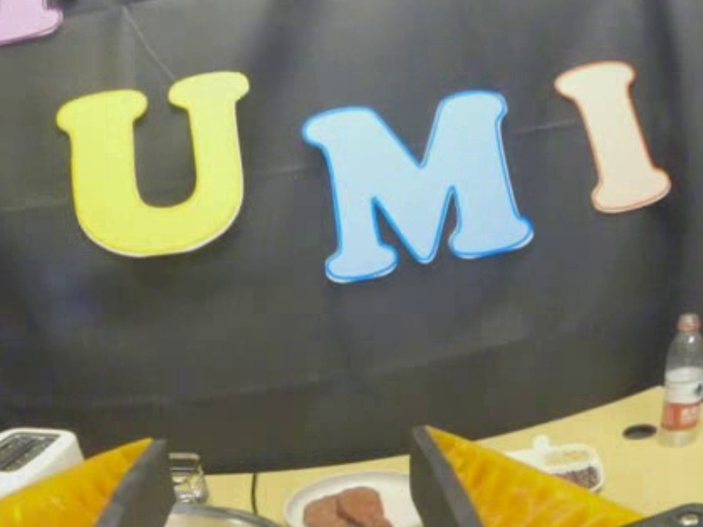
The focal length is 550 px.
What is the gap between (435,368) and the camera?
0.962m

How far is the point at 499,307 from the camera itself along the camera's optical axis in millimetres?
972

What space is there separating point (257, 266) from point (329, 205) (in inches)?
6.93

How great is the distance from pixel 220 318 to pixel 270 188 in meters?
0.275

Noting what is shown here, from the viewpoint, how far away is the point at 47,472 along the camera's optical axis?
22.94 inches

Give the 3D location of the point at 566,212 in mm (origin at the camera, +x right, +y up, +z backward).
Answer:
(421, 99, -986)

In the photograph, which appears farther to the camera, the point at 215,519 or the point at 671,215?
the point at 671,215

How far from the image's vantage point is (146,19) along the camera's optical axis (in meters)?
0.894

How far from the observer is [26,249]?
0.851 meters

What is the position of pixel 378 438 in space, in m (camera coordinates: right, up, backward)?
(0.056, -0.373, -0.955)

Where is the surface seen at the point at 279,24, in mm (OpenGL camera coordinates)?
(-133, 521, -932)

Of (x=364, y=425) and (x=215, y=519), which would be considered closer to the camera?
(x=215, y=519)

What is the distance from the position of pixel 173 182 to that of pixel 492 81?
658mm

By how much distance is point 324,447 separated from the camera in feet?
3.107

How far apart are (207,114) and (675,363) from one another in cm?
91.0

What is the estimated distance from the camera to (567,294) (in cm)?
97.9

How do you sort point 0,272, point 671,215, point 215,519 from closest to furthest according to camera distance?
point 215,519
point 0,272
point 671,215

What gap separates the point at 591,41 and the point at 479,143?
1.372ft

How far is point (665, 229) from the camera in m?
0.993

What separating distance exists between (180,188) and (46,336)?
15.90 inches

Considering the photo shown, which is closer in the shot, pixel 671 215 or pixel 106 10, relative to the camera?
pixel 106 10

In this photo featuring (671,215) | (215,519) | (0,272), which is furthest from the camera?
(671,215)

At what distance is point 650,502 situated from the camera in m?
0.580
